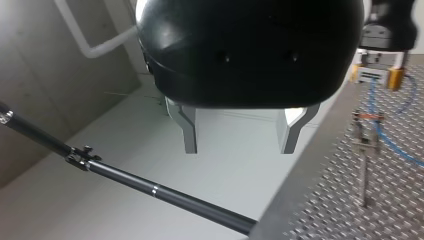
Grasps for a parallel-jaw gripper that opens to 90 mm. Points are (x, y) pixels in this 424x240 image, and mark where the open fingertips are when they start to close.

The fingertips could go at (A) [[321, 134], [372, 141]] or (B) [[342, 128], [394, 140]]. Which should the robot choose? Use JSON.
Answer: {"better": "B", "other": "finger_hits_object"}

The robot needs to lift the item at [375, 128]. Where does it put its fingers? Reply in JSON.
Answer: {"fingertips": [[335, 129], [403, 139]]}

